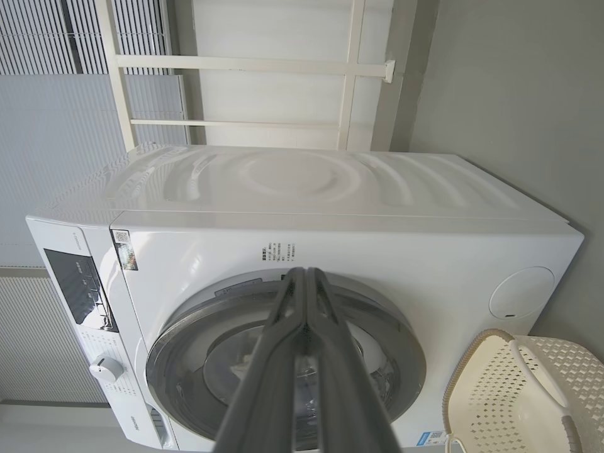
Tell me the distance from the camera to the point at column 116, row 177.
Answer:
Maybe 0.535 m.
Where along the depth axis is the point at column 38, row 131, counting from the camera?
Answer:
That's 1.137 m.
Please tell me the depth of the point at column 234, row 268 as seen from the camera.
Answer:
The camera is 0.428 m from the point at column 234, row 268.
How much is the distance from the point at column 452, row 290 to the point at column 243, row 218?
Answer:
Approximately 0.324 m.
